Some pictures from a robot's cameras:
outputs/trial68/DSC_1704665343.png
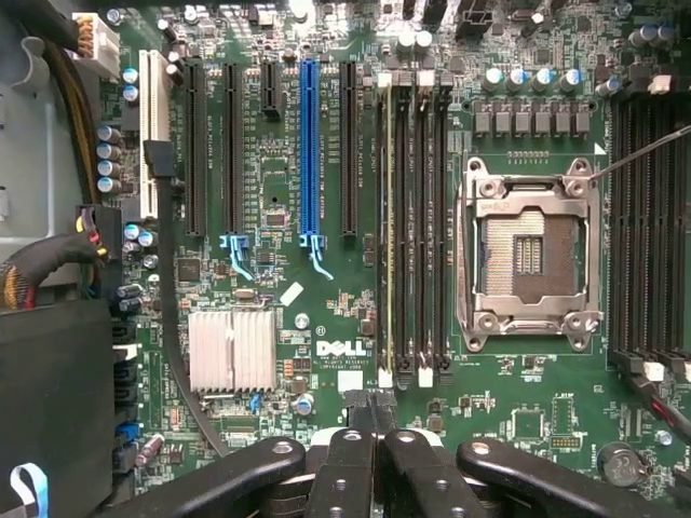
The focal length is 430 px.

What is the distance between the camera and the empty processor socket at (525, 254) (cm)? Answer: 22.4 cm from the camera.
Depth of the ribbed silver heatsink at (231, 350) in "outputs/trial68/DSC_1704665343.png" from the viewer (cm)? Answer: Somewhere near 22.3 cm.
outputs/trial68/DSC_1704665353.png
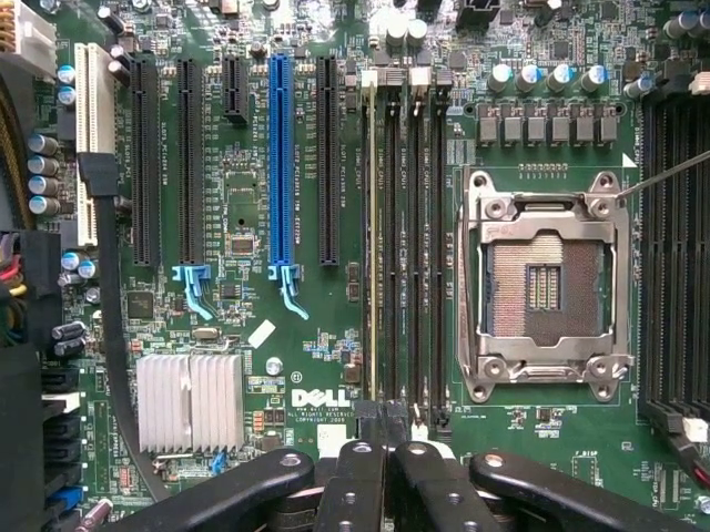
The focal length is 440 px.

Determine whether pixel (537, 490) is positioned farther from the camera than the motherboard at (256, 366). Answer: no
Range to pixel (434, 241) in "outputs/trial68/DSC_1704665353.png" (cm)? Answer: It's roughly 19.2 cm from the lens.
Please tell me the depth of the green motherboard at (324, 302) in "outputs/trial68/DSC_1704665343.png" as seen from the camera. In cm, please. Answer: Depth: 23.0 cm.
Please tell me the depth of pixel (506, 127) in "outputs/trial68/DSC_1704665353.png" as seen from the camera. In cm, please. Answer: 18.7 cm, roughly.
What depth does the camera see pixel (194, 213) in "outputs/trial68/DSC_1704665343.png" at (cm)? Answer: The depth is 22.0 cm.
